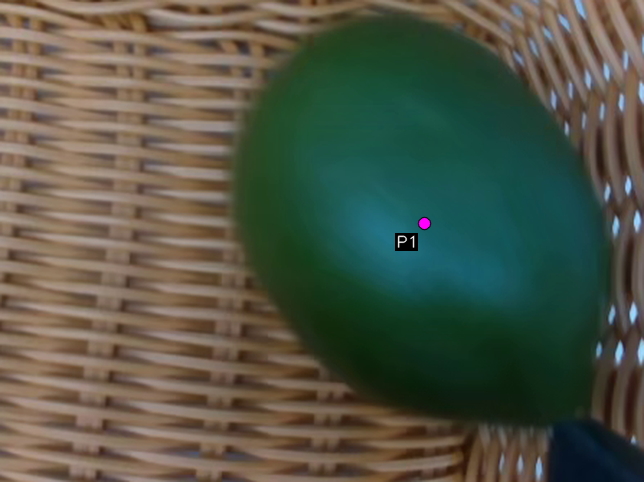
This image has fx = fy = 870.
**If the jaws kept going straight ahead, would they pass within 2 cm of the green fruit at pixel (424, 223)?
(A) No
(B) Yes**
(A) No

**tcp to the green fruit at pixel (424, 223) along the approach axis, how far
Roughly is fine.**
3 cm

